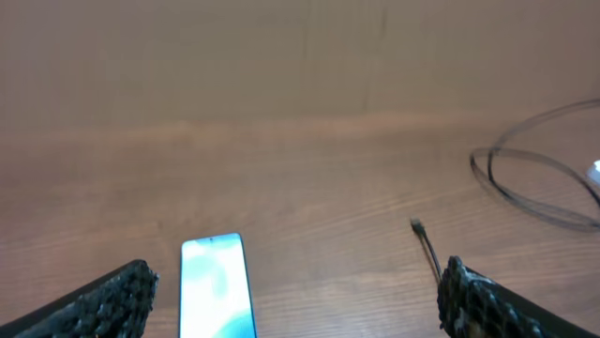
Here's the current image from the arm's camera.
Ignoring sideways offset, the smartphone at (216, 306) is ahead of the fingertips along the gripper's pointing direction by 6.1 in.
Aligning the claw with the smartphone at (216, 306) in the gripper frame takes 3.5 in to the left and 7.9 in down.
